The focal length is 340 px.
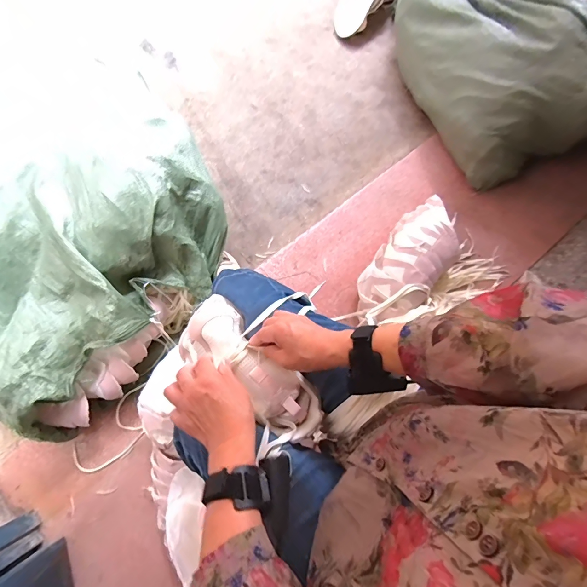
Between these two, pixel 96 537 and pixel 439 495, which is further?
pixel 96 537

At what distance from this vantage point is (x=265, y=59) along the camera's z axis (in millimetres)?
1238

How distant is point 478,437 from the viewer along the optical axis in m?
0.260

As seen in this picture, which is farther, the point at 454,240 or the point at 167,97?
the point at 167,97

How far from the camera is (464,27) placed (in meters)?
0.933

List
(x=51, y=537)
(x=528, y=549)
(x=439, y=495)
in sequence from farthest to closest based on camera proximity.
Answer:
(x=51, y=537) → (x=439, y=495) → (x=528, y=549)

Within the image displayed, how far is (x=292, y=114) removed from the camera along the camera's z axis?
1155 millimetres

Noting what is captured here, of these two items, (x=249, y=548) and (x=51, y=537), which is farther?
(x=51, y=537)

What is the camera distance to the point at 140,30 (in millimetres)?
1303

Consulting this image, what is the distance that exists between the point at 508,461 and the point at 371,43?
153.8 centimetres

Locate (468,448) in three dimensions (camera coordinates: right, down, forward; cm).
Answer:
(13.7, 12.2, 26.8)

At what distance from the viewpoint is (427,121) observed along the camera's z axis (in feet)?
3.729

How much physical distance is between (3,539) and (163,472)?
0.322 m

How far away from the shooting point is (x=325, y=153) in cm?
110.3

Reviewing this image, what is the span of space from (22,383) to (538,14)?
1434mm

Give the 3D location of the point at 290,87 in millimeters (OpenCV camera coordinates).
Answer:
(-9, -723, 1196)

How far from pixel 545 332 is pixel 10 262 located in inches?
36.28

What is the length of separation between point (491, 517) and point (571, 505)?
46 millimetres

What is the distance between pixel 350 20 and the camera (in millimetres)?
1250

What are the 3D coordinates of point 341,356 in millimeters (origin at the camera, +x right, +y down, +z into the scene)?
(53, 70, 379)

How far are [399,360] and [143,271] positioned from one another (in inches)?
24.44

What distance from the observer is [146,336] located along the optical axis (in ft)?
2.577

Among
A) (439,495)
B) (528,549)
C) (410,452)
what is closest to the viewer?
(528,549)
